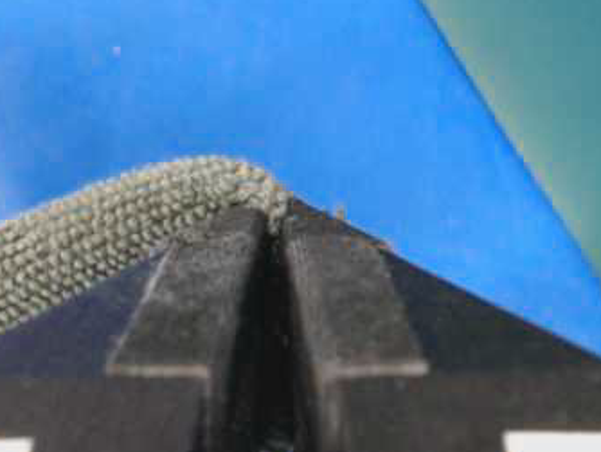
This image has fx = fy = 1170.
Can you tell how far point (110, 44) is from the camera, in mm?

That's 294 mm.

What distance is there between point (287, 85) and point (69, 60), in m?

I'd say 0.055 m.

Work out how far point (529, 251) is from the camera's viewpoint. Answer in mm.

It's 293 mm away.

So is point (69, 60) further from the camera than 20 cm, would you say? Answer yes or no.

yes

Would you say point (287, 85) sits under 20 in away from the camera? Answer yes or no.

yes

